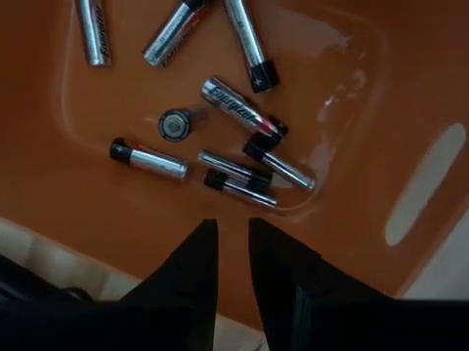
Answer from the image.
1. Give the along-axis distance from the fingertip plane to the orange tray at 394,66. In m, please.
Approximately 0.059 m.
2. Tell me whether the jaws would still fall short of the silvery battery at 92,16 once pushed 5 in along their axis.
No.
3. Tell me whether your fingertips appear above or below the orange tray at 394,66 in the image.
Below.
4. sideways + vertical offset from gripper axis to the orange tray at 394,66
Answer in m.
Right 0.081 m, then up 0.054 m.
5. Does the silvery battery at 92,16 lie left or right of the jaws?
Left.
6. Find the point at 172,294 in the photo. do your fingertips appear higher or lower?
Higher.
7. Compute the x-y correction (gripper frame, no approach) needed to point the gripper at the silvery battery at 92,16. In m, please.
Left 0.067 m, then up 0.080 m.
